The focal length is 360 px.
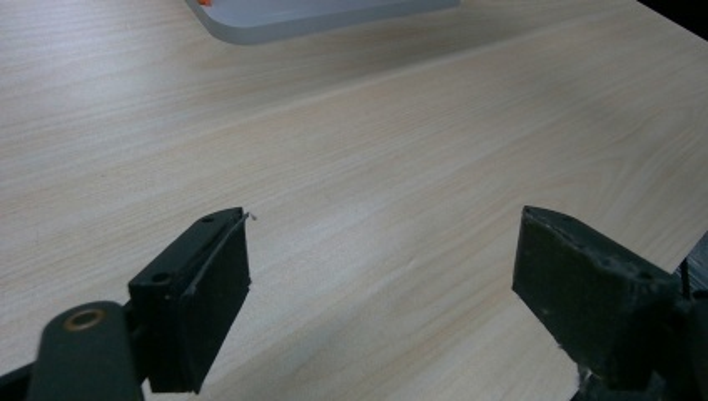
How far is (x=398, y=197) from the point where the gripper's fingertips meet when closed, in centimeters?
7.6

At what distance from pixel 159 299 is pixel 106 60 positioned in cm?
19.7

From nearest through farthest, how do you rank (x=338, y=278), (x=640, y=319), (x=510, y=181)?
(x=640, y=319) < (x=338, y=278) < (x=510, y=181)

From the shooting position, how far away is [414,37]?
0.29 m

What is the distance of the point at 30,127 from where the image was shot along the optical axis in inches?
6.47

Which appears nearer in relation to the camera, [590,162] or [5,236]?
[5,236]

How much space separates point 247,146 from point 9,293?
108 millimetres

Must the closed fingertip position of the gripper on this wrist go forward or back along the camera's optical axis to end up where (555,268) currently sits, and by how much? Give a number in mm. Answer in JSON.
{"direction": "back", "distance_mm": 33}

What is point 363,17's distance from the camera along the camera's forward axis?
28.1cm

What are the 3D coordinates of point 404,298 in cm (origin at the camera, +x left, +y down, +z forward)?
(-2.2, 4.2, 15.6)

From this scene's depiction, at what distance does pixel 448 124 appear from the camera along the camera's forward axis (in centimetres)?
23.3

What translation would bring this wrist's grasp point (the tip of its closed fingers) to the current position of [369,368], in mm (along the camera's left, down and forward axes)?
(4, 56, 23)

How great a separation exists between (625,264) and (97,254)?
166mm

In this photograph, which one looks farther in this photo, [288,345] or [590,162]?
[590,162]

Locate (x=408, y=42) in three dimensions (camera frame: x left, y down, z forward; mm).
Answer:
(-42, -123, 280)

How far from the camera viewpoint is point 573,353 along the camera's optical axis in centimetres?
7.5

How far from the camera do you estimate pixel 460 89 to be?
0.26 meters

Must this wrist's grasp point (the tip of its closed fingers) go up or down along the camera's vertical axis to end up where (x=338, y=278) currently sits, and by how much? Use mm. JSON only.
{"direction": "down", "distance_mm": 26}

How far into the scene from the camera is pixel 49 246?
13.6 centimetres

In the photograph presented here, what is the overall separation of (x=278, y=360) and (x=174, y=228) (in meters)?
0.07

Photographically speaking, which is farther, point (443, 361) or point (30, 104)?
point (30, 104)

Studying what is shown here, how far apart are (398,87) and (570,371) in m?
0.18

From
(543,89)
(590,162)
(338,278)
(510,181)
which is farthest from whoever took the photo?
(543,89)

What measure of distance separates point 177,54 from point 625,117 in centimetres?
32.8

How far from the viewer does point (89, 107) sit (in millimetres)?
178

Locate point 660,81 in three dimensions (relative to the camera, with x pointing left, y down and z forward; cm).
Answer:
(-28.9, -11.3, 34.0)

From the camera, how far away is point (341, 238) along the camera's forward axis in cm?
16.7
